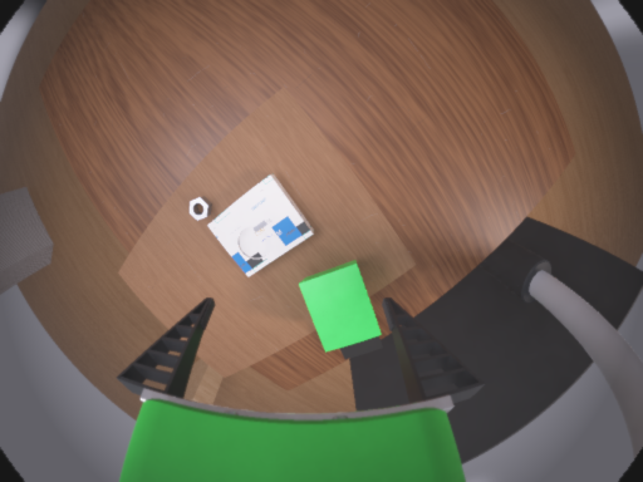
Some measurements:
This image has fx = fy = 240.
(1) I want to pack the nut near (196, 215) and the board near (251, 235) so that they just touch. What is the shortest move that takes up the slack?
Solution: 1 cm
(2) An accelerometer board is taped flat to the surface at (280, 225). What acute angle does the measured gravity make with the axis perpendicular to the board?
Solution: 0°
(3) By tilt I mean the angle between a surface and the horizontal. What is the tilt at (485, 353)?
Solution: 90°
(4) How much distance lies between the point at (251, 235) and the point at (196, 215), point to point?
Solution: 8 cm
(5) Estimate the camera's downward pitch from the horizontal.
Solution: 71°
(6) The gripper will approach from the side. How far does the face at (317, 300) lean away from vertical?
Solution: 70°
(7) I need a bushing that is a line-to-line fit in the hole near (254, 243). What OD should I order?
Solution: 4 cm
